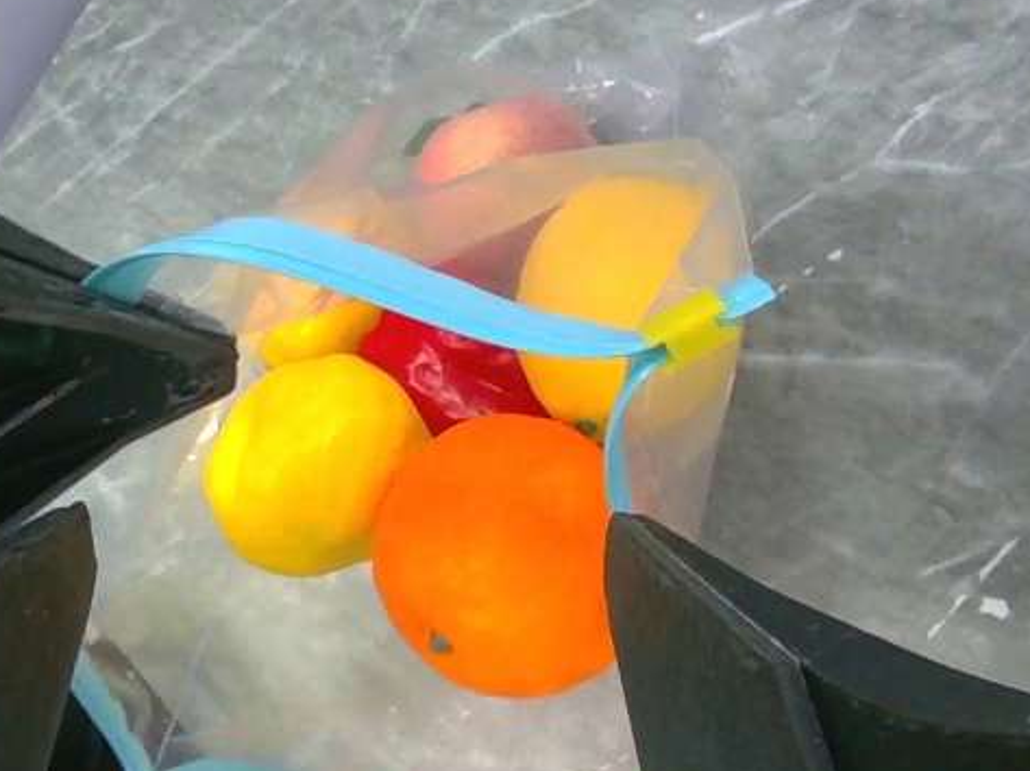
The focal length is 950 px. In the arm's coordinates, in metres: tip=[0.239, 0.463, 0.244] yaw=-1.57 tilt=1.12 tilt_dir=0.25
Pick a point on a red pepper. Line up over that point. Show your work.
Red pepper: pixel (462, 380)
Going straight down, the gripper lands at: (537, 555)
Error right in the picture ~ -0.044 m
Error up in the picture ~ 0.060 m
Picture right, in the arm's axes = (cos(yaw), sin(yaw)) = (cos(-1.57), sin(-1.57)) = (0.001, -1.000)
Picture up, in the arm's axes = (-sin(yaw), cos(yaw)) = (1.000, 0.001)
Move = error right * picture right + error up * picture up = -0.044 * (0.001, -1.000) + 0.060 * (1.000, 0.001) = (0.060, 0.044) m
New position = tip + move = (0.239, 0.463) + (0.060, 0.044) = (0.299, 0.507) m
Length of the move = sqrt(0.060**2 + 0.044**2) = 0.074 m
Lined up already (within 0.02 m)? 0.074 >= 0.02, so no
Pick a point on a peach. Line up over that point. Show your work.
Peach: pixel (528, 125)
Going straight down, the gripper lands at: (537, 555)
Error right in the picture ~ -0.023 m
Error up in the picture ~ 0.150 m
Picture right, in the arm's axes = (cos(yaw), sin(yaw)) = (cos(-1.57), sin(-1.57)) = (0.001, -1.000)
Picture up, in the arm's axes = (-sin(yaw), cos(yaw)) = (1.000, 0.001)
Move = error right * picture right + error up * picture up = -0.023 * (0.001, -1.000) + 0.150 * (1.000, 0.001) = (0.150, 0.023) m
New position = tip + move = (0.239, 0.463) + (0.150, 0.023) = (0.389, 0.486) m
Length of the move = sqrt(0.150**2 + 0.023**2) = 0.152 m
Lined up already (within 0.02 m)? 0.152 >= 0.02, so no
